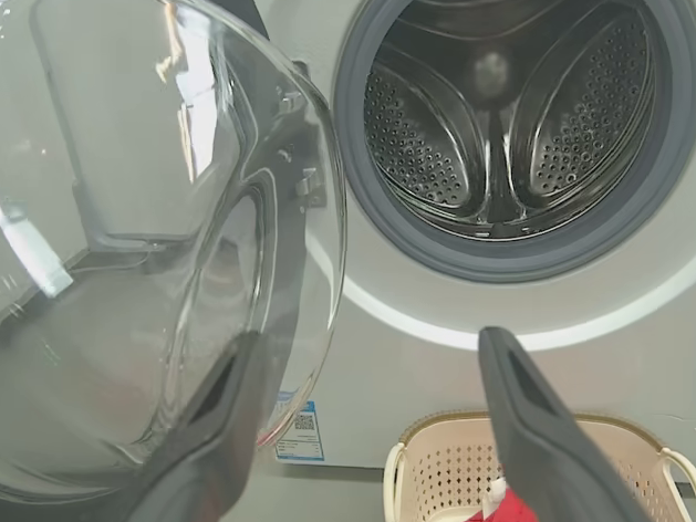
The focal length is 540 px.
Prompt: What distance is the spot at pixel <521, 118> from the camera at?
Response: ~729 millimetres

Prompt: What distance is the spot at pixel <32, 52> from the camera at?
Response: ~198 millimetres

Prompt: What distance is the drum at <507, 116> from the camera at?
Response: ~750 millimetres

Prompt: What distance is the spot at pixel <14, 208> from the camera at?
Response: ~197 millimetres

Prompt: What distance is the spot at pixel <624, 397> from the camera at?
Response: ~534 millimetres

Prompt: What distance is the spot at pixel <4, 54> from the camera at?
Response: ~190 millimetres

